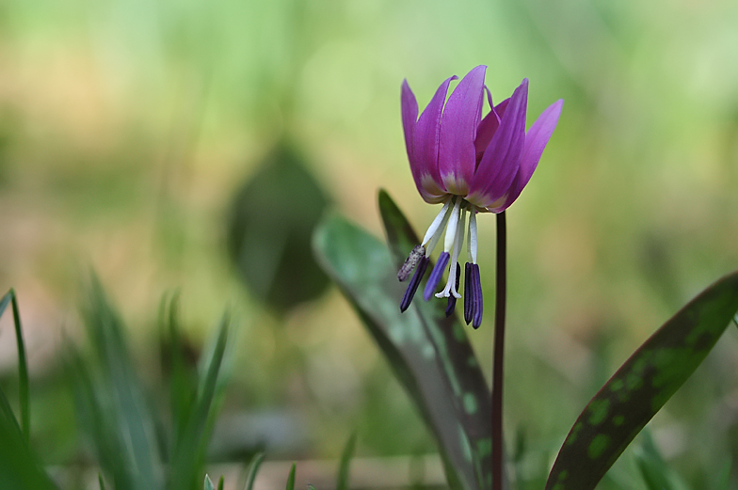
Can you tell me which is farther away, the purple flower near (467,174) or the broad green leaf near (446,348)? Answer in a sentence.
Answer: Out of the purple flower near (467,174) and the broad green leaf near (446,348), the one further from the camera is the broad green leaf.
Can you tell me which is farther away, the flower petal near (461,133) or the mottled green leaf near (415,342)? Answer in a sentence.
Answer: Out of the flower petal near (461,133) and the mottled green leaf near (415,342), the one further from the camera is the mottled green leaf.
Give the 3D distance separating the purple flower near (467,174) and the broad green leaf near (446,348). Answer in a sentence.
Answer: A straight line from the purple flower near (467,174) to the broad green leaf near (446,348) would be 47 millimeters long.
